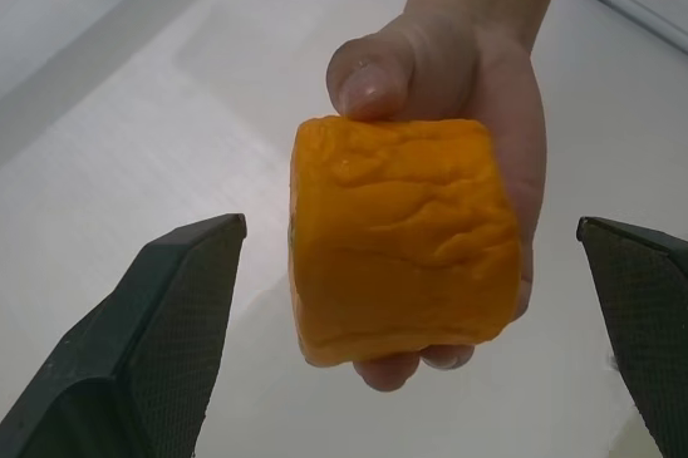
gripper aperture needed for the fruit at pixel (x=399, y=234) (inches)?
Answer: 1.9in
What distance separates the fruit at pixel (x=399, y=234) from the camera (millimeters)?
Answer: 100mm
